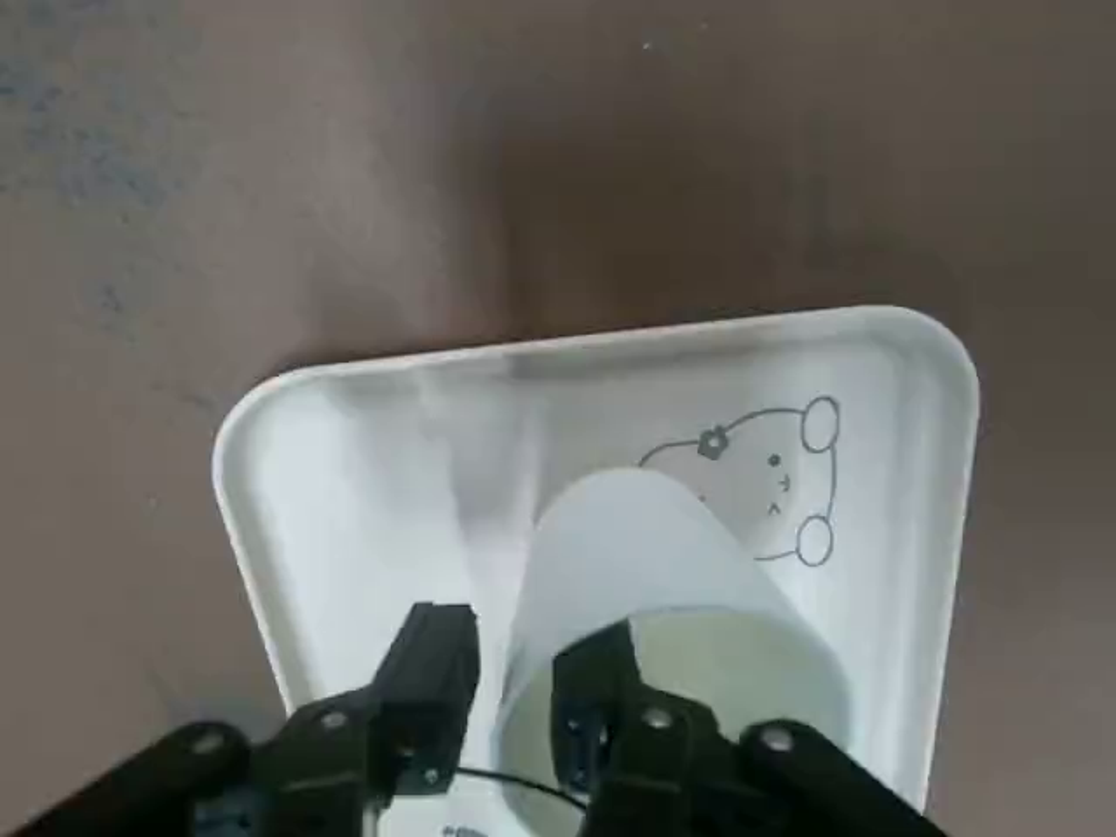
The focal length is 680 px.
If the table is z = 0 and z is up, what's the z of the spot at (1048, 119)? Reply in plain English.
Its height is 0 mm.
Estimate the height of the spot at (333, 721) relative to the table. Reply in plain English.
It's 111 mm up.
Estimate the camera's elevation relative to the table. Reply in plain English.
It's 189 mm up.
